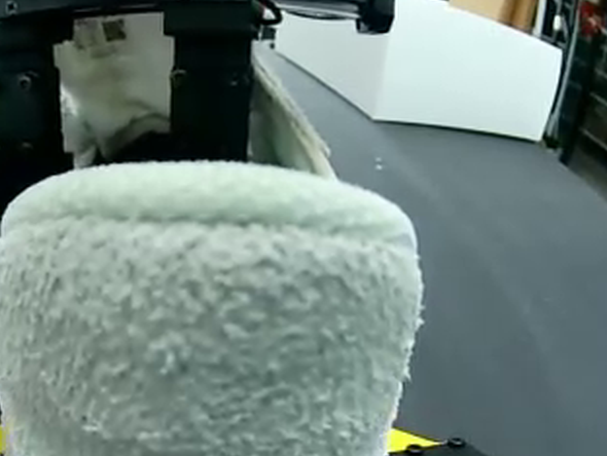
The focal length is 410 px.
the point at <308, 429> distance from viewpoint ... 0.06 m
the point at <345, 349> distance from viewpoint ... 0.06 m
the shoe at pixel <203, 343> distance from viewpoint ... 0.05 m
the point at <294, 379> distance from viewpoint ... 0.05 m
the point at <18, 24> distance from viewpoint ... 0.09 m
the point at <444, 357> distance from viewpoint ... 0.17 m
